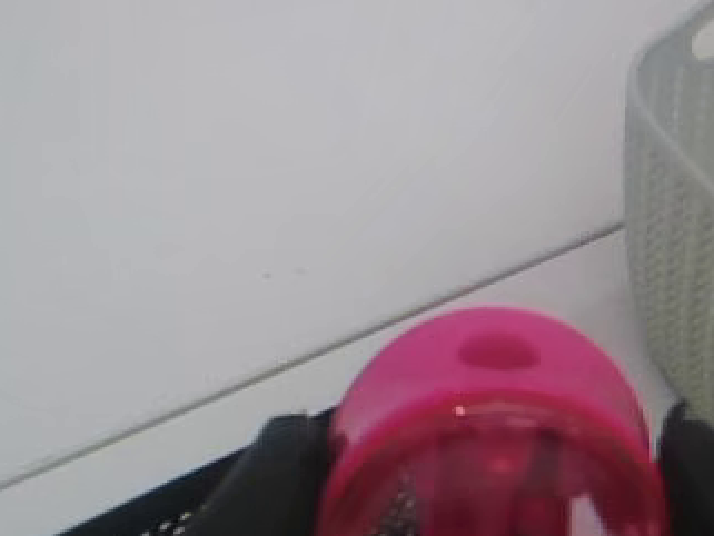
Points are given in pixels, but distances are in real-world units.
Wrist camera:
what is distance between pixel 514,394 and pixel 81,14
39.6 cm
Give me the depth of pixel 528,236.
35.8 cm
Pixel 141,5: how much farther than pixel 388,472?
35.8 cm
camera to pixel 514,394 distance pls
10.2 cm
What distance separates pixel 81,14 from the camera?
45.9 cm
depth from camera for pixel 87,452
30.8 cm
